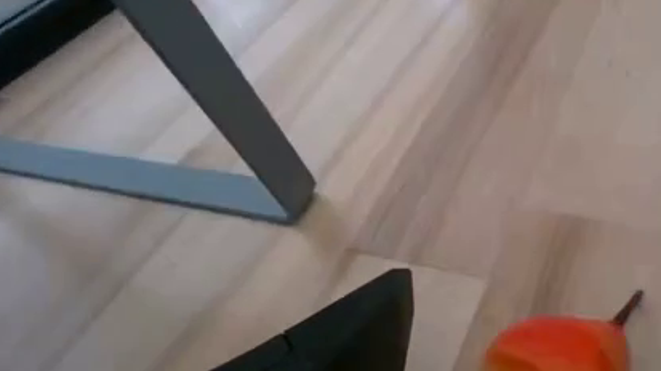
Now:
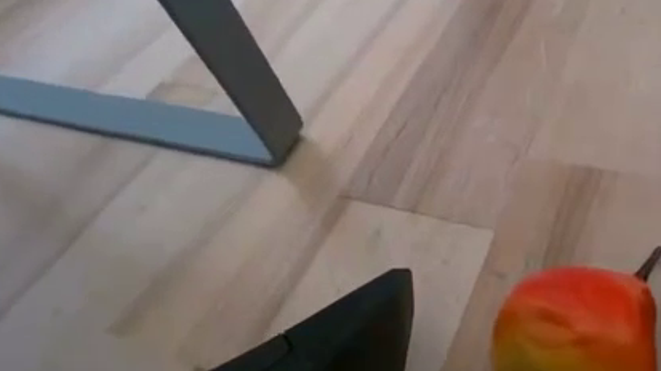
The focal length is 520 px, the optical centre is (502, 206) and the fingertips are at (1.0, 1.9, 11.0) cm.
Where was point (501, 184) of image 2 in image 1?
[495, 235]
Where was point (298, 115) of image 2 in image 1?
[310, 174]
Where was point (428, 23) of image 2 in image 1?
[435, 77]
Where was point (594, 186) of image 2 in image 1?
[580, 234]
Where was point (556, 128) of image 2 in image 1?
[547, 180]
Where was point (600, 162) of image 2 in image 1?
[587, 211]
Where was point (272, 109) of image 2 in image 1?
[285, 169]
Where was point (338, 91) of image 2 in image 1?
[350, 149]
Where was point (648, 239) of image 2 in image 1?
[630, 282]
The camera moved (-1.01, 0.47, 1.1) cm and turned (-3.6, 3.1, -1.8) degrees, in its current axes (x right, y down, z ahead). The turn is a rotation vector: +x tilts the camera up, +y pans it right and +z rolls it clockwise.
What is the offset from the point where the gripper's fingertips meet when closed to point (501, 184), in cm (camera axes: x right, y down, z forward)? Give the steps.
In image 1: (495, 235)
Lens distortion: small
With the camera's turn undone = (495, 235) rotated by (3.6, -3.1, 1.8) degrees = (466, 202)
Parallax in x = 466 - 501 = -35 px
Pixels from centre = 466 - 502 = -36 px
Depth = (focal length · move right - pixels from centre · move ahead) / parallax = (520 · (-1.01) - (-36) · 1.1) / (-35) = (-525.2 - (-39.6)) / (-35) = -485.6 / (-35) = 13.9 cm
Right of the camera = (x - centre x) · depth / focal length = (501 - 502) · 13.9 / 520 = 0.0 cm
Down from the camera = (y - centre y) · depth / focal length = (184 - 206) · 13.9 / 520 = -0.6 cm
Offset = (right, down, depth) - fingertips = (0.0, -0.6, 13.9) - (1.0, 1.9, 11.0) = (-1.0, -2.5, 2.9) cm
Is that point where the fingertips would close? no
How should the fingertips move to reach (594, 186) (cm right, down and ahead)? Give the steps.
In image 1: (580, 234)
Lens distortion: small
With the camera's turn undone = (580, 234) rotated by (3.6, -3.1, 1.8) degrees = (551, 203)
Parallax in x = 551 - 594 = -43 px
Pixels from centre = 551 - 502 = 49 px
Depth = (focal length · move right - pixels from centre · move ahead) / parallax = (520 · (-1.01) - 49 · 1.1) / (-43) = (-525.2 - 53.9) / (-43) = -579.1 / (-43) = 13.5 cm
Right of the camera = (x - centre x) · depth / focal length = (594 - 502) · 13.5 / 520 = 2.4 cm
Down from the camera = (y - centre y) · depth / focal length = (186 - 206) · 13.5 / 520 = -0.5 cm
Offset = (right, down, depth) - fingertips = (2.4, -0.5, 13.5) - (1.0, 1.9, 11.0) = (1.4, -2.4, 2.5) cm
Is that point where the fingertips would close? no
